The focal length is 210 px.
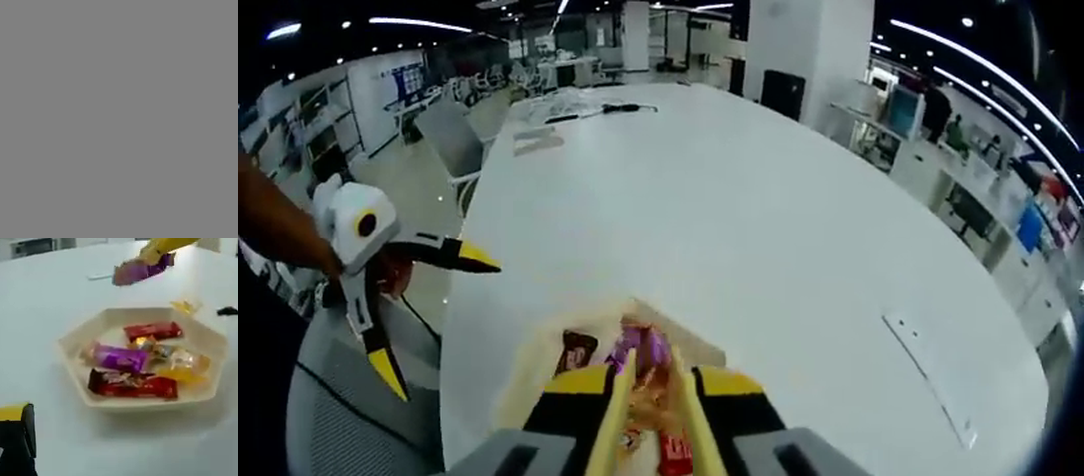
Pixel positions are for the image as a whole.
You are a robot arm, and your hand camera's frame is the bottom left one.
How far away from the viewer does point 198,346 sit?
28.6cm

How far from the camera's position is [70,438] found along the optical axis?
0.19 meters

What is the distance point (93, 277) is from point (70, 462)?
519 mm

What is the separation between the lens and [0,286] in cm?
57.1

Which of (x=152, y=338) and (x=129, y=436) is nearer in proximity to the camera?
(x=129, y=436)

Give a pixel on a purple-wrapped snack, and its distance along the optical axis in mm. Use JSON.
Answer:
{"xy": [131, 272], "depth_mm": 218}

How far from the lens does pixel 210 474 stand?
15.1cm

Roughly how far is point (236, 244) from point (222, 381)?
15.429 feet

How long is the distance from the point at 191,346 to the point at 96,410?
164mm

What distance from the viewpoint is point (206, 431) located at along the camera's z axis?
0.19m

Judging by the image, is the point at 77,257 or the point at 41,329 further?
the point at 77,257

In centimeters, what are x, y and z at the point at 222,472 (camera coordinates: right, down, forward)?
(8.4, 10.9, 15.0)

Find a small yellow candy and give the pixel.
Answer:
[185,306]

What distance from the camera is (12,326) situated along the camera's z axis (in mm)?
369

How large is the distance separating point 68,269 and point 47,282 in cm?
15.0

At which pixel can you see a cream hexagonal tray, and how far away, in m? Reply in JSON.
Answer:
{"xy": [210, 376], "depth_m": 0.222}

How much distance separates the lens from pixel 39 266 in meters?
0.75

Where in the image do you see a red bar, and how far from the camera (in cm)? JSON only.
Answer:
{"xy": [127, 385], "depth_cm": 22.3}

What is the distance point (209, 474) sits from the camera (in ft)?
0.50

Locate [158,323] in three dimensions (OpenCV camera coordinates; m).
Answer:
(0.063, -0.053, 0.324)
